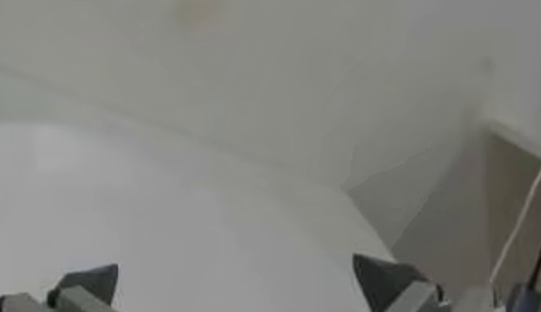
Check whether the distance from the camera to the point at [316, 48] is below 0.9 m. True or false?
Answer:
true
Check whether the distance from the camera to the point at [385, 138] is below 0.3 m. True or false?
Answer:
false
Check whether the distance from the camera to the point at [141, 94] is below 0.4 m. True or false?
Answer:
false
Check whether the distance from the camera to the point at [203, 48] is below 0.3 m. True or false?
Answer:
false
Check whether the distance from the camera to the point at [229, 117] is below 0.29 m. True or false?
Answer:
false
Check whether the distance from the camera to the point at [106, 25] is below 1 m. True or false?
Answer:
true
